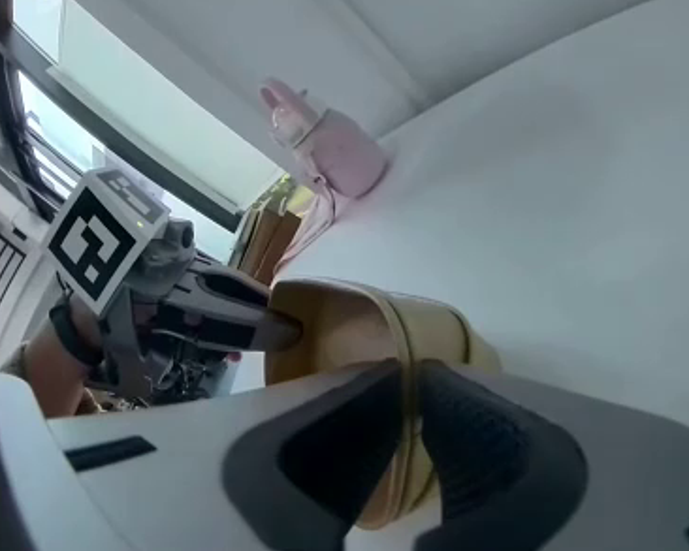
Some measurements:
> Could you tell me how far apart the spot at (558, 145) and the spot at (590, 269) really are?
approx. 0.123 m
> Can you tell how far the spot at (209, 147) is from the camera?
approx. 1.197 m
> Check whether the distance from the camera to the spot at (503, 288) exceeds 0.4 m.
nope
